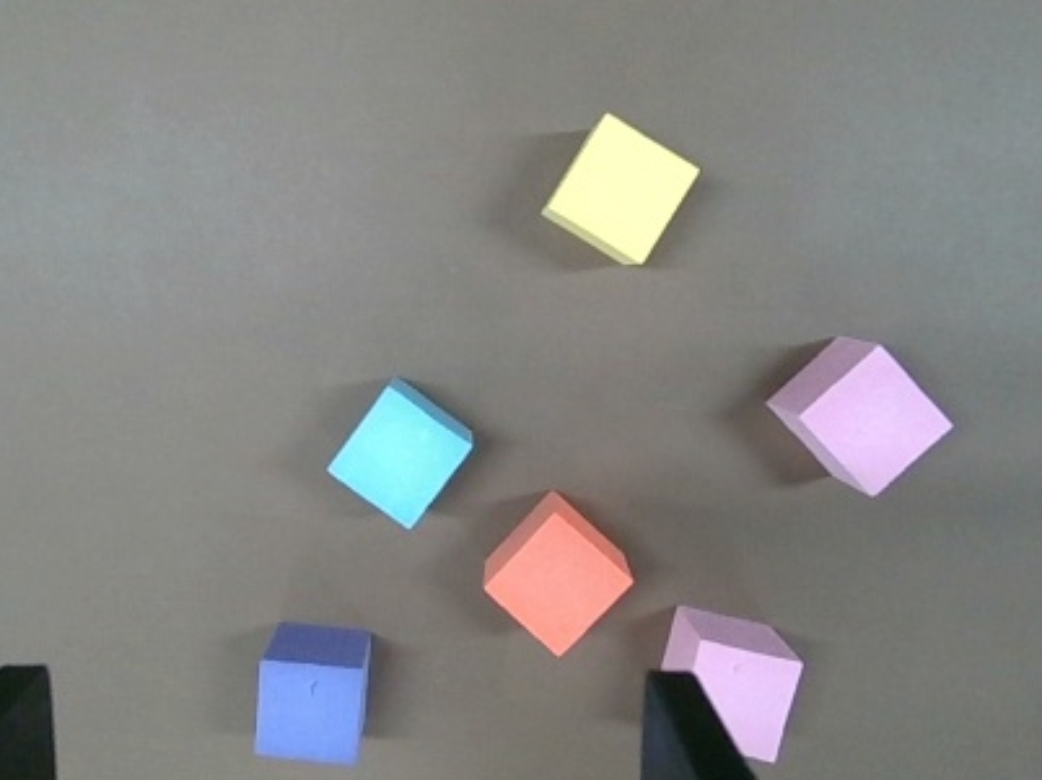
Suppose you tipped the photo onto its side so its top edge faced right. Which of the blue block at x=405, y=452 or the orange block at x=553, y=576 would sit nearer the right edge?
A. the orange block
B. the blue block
B
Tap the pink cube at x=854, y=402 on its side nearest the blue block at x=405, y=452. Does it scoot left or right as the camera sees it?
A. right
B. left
A
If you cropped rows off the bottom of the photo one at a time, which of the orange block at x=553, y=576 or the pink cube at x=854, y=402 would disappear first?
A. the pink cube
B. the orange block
B
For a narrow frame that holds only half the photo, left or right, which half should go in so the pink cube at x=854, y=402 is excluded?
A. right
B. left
B
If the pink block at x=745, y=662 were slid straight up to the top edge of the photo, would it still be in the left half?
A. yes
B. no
B
